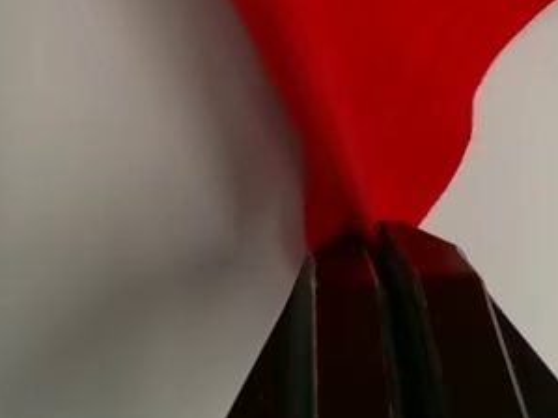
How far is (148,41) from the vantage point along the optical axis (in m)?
0.099

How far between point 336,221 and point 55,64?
4.1 cm

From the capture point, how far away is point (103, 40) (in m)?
0.096

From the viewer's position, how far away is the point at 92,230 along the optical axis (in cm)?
9.5

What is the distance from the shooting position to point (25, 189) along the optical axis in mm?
91

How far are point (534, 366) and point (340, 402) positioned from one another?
0.019 metres

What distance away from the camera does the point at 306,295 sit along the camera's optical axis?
2.96 inches

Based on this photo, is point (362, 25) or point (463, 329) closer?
point (463, 329)

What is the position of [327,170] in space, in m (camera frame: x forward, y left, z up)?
(0.094, -0.006, 0.005)

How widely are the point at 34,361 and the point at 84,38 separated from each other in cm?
4.1

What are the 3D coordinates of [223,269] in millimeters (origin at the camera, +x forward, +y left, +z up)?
(105, 8, -9)

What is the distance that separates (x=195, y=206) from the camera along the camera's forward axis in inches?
4.04

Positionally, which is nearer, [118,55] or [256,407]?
[256,407]

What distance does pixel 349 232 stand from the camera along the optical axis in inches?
3.69

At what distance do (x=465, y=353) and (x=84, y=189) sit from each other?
2.08 inches

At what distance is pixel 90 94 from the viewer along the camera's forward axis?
9.5cm

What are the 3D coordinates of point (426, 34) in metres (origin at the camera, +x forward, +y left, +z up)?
(0.106, -0.022, 0.026)

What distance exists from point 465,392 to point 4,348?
0.056 m

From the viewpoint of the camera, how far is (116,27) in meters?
0.097

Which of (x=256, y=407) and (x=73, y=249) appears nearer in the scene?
(x=256, y=407)
